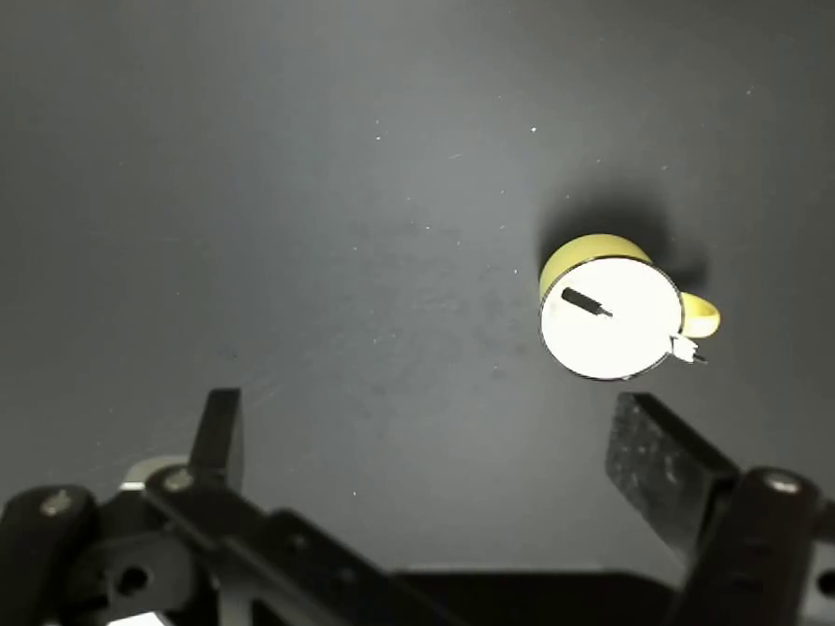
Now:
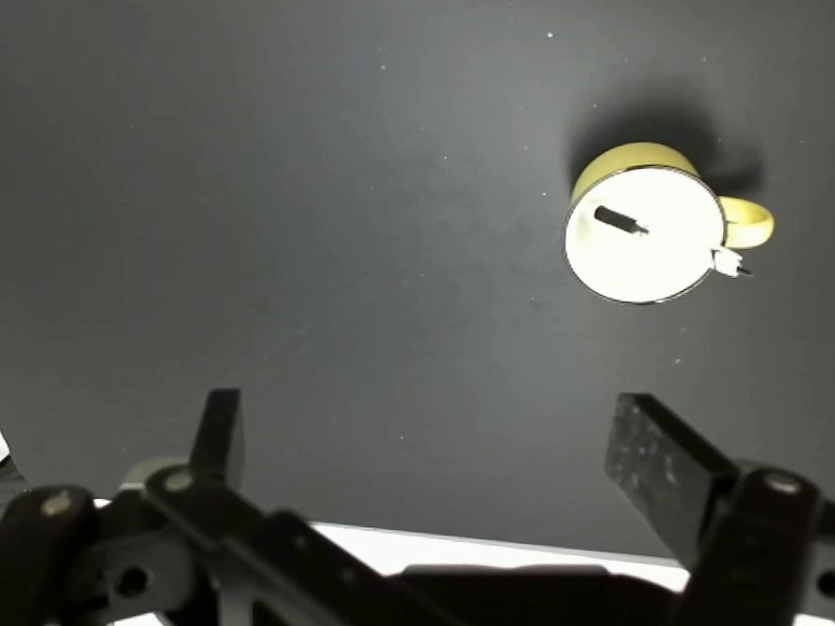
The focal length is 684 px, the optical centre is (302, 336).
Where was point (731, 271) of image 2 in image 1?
[688, 356]
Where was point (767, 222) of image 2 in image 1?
[714, 316]
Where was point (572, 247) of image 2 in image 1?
[546, 325]
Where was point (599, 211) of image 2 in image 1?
[566, 292]
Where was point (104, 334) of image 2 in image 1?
[58, 367]
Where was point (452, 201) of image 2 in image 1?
[429, 268]
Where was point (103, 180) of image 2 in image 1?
[80, 212]
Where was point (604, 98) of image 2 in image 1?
[576, 191]
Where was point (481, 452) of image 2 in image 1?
[431, 510]
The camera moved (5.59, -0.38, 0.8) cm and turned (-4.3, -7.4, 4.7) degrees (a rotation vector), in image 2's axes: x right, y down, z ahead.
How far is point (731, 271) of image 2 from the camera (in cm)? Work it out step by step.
In image 1: (688, 356)
Lens distortion: small
With the camera's turn undone = (688, 356) rotated by (4.3, 7.4, -4.7) degrees = (814, 266)
Disparity in x = 814 - 731 = 83 px
Pixels from centre = 814 - 302 = 512 px
Depth = (focal length * move right - pixels from centre * move ahead) / disparity = (684 * 5.59 - 512 * 0.8) / 83 = (3823.56 - 409.6) / 83 = 3413.96 / 83 = 41.1 cm
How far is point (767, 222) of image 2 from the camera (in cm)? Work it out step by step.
In image 1: (714, 316)
Lens distortion: small
With the camera's turn undone = (714, 316) rotated by (4.3, 7.4, -4.7) degrees = (843, 219)
Disparity in x = 843 - 767 = 76 px
Pixels from centre = 843 - 302 = 541 px
Depth = (focal length * move right - pixels from centre * move ahead) / disparity = (684 * 5.59 - 541 * 0.8) / 76 = (3823.56 - 432.8) / 76 = 3390.76 / 76 = 44.6 cm
